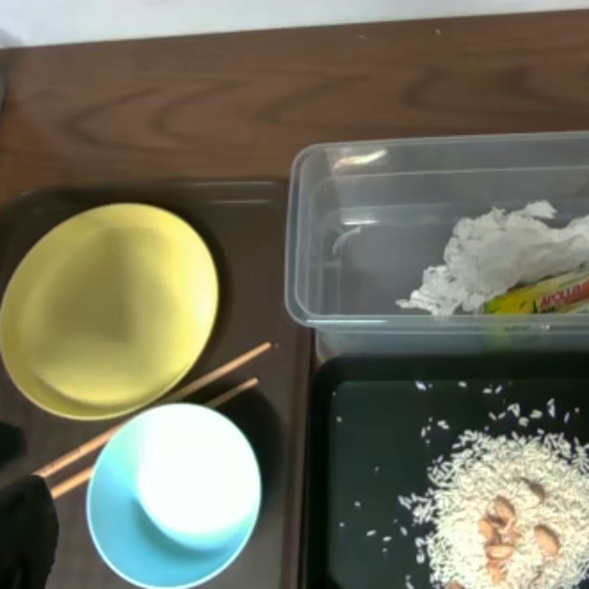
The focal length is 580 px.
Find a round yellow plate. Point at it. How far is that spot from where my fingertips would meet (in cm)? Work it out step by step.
Where the fingertips would meet: pixel (331, 529), depth ≈ 9.5 cm
Round yellow plate: pixel (107, 319), depth ≈ 48.4 cm
Forward = object depth - fingertip depth = 48.4 - 9.5 = 38.9 cm
Right of the fingertips ≈ -18.9 cm
Down from the fingertips ≈ -3.3 cm
Straight-line distance = √(forward² + right² + down²) = √(38.9² + (-18.9)² + (-3.3)²) = 43.4 cm
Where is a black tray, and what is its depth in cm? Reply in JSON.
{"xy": [371, 454], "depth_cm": 42.3}
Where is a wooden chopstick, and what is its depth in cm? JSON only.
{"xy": [241, 362], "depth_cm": 45.8}
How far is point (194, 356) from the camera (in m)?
0.455
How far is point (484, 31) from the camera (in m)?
0.546
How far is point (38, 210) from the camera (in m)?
0.530
